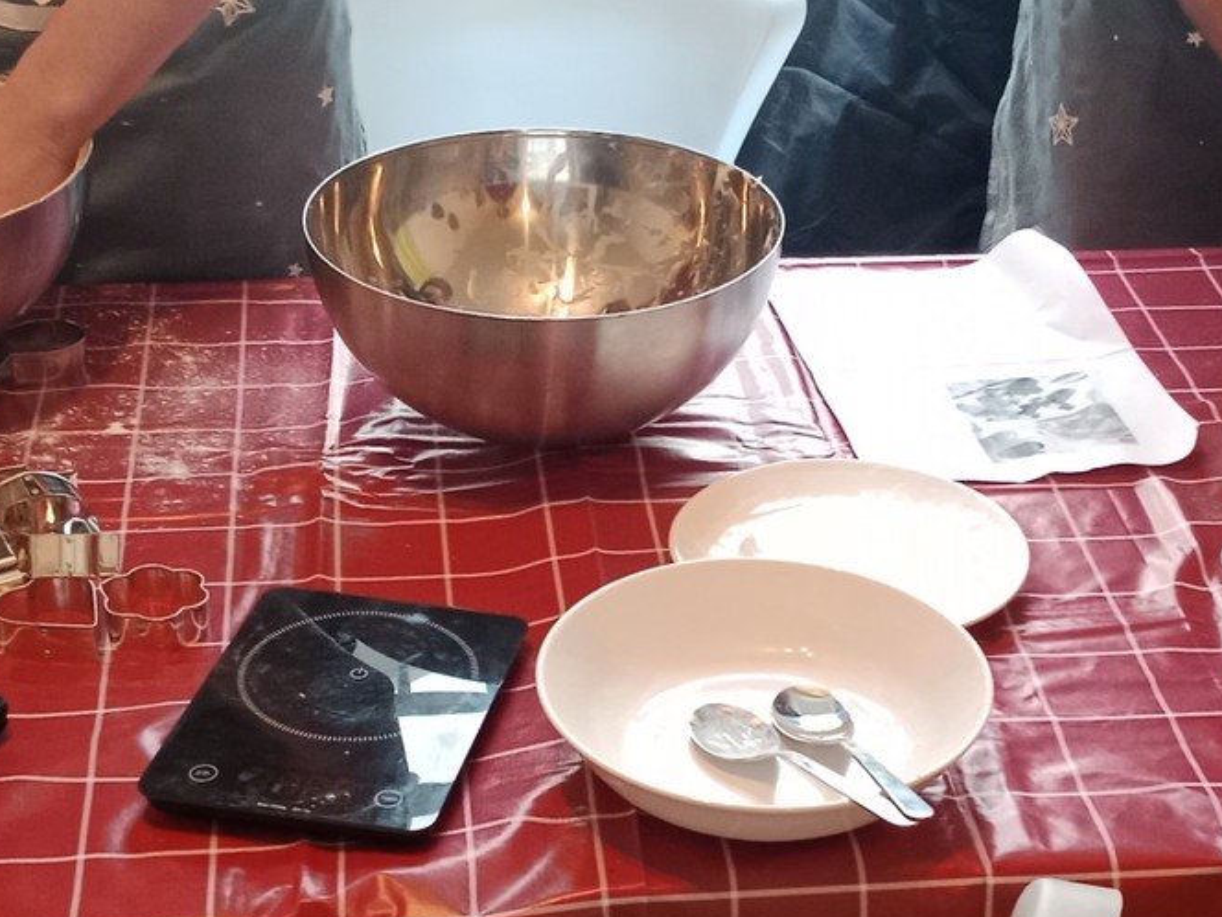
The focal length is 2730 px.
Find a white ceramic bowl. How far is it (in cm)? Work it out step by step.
Pixel: (746, 663)
Endpoints: (538, 685), (989, 685)
Span in the image = 989 - 538 = 451 px
Real span ~ 21.1 cm
Depth = focal length * real span / span in the image = 2730 * 21.1 / 451 = 127.7 cm
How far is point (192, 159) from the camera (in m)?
1.779
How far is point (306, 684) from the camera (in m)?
1.258
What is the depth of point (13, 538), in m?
1.322
